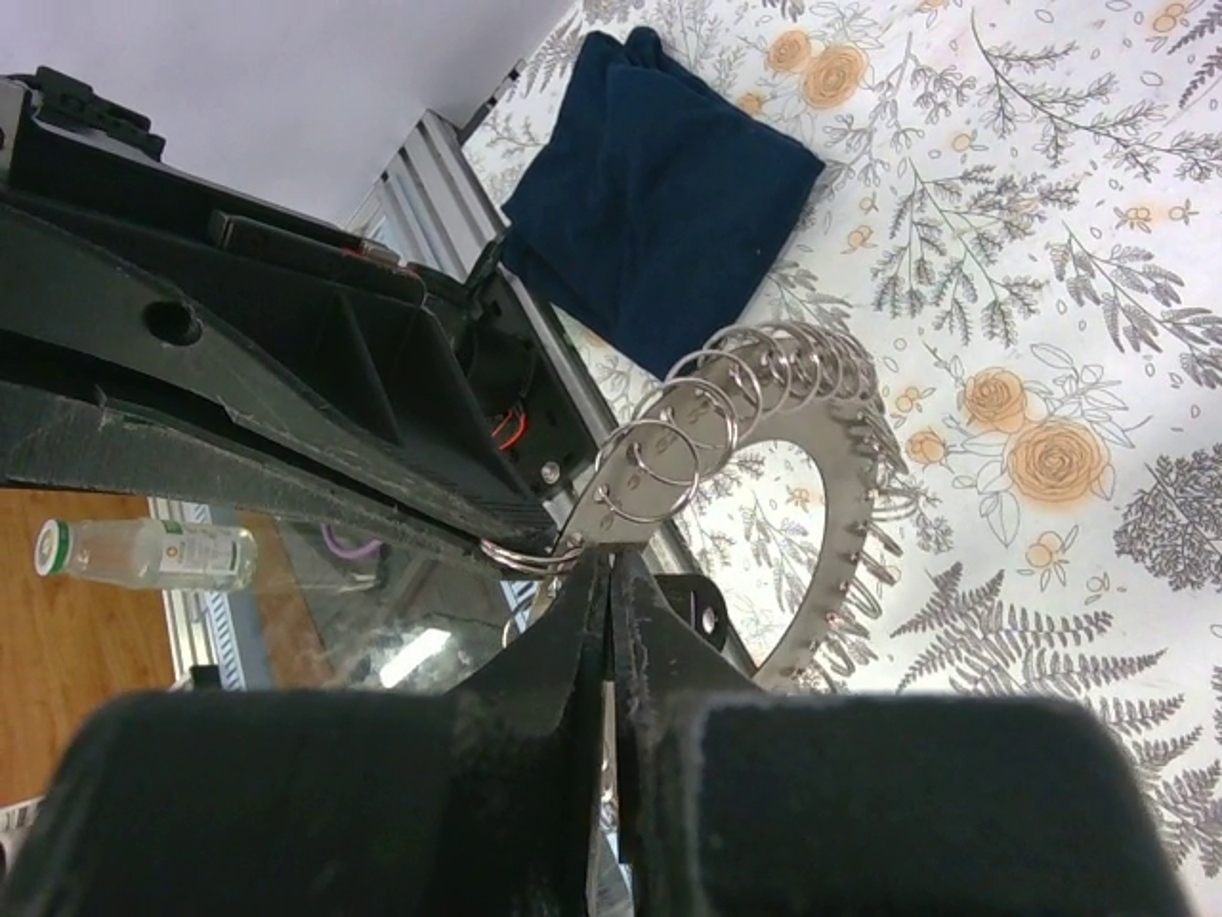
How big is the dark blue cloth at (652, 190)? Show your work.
Real span: about 16.5 cm
Endpoints: (569, 311), (718, 96)
Span in the image = sqrt((718 - 569)^2 + (311 - 96)^2) = 262 px
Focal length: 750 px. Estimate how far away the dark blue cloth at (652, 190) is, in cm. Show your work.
Distance from the camera = focal length * real span / span in the image = 750 * 16.5 / 262 = 47.2 cm
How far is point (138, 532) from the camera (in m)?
0.647
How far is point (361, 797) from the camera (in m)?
0.031
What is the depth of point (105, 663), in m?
1.726
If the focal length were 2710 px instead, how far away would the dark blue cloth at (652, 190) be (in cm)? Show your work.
Distance from the camera = focal length * real span / span in the image = 2710 * 16.5 / 262 = 170.7 cm
